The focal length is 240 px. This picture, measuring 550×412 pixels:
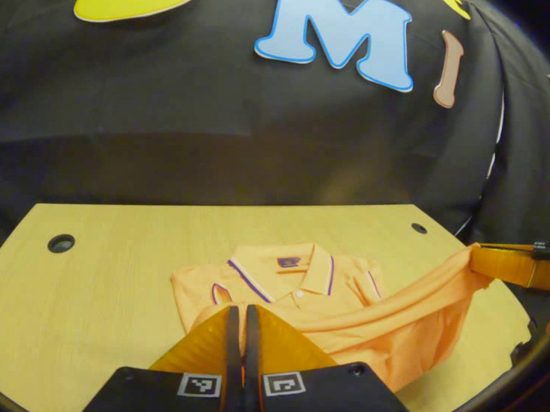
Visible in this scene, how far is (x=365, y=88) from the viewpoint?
46.0cm

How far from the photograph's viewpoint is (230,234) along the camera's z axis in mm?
448

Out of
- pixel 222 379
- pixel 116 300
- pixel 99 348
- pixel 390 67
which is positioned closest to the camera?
pixel 222 379

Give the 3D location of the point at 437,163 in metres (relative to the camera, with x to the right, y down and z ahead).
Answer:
(0.575, -0.161, 0.682)

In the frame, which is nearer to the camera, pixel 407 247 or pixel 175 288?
pixel 175 288

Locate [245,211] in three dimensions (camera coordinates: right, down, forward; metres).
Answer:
(-0.066, 0.014, 0.528)

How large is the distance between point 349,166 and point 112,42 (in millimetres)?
630

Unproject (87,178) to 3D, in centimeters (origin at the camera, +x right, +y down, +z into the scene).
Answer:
(-40.6, -7.1, 40.0)

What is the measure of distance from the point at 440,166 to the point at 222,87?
76.8 cm

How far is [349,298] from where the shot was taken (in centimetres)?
33.9

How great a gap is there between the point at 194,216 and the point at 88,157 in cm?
28.0

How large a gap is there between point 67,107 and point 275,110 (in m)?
0.444

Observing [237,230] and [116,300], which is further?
[237,230]

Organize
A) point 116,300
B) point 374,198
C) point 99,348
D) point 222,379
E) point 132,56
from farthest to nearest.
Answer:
point 374,198 → point 132,56 → point 116,300 → point 99,348 → point 222,379

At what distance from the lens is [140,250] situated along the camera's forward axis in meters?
0.352

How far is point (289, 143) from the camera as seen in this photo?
0.500 m

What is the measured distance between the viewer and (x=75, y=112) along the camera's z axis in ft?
1.048

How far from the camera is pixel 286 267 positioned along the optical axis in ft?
1.235

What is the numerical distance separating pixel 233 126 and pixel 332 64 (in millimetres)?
264

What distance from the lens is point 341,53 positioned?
39.5cm

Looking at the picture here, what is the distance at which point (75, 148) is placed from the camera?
0.356 metres

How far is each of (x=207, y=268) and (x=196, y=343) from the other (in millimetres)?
272

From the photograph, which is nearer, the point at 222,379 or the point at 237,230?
the point at 222,379
